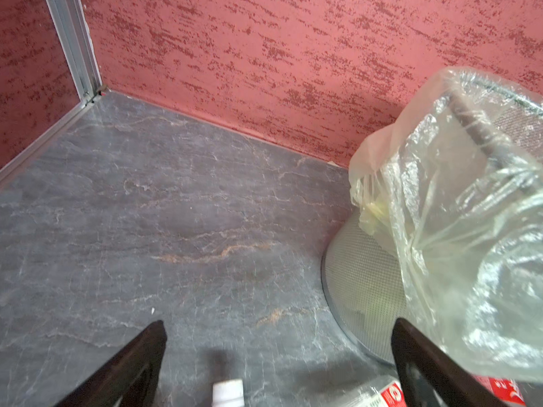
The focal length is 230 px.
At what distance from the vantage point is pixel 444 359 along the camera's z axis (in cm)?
6.9

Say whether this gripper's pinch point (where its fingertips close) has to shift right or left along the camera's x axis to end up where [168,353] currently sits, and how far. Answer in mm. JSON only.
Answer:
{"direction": "left", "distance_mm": 119}

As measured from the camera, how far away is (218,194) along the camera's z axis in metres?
0.410

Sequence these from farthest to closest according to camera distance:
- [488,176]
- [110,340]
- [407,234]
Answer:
1. [110,340]
2. [407,234]
3. [488,176]

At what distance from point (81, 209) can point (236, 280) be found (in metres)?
0.236

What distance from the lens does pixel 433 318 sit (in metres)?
0.151

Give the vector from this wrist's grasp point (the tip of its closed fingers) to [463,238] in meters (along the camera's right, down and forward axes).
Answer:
(0.117, -0.030, 0.044)

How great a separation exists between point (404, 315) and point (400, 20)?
0.418 m

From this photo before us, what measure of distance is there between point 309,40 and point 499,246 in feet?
1.316

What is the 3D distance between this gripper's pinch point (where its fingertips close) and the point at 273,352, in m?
0.238

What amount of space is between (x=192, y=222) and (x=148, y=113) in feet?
0.861

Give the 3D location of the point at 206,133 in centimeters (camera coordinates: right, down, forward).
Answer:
(-13.9, -13.9, 49.1)

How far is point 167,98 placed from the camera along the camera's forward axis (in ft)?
1.688

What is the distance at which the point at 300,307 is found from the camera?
0.337m

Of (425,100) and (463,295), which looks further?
(425,100)

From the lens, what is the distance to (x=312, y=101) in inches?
18.88

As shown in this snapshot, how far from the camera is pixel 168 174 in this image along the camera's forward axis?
0.405 meters

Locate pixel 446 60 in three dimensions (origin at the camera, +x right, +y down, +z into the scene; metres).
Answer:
(0.309, -0.237, 0.394)

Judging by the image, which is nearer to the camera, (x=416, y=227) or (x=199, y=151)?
(x=416, y=227)

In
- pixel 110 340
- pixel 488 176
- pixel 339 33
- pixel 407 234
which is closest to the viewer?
pixel 488 176

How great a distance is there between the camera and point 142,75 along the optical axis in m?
0.483

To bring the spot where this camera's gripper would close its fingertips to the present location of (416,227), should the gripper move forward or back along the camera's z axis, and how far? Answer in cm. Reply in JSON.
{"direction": "forward", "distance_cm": 5.8}

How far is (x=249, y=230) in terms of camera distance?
1.269 ft

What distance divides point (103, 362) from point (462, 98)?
0.396m

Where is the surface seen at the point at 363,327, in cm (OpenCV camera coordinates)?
(13.0, 16.2, 31.8)

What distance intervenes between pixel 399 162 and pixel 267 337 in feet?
0.838

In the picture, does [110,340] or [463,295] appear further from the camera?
[110,340]
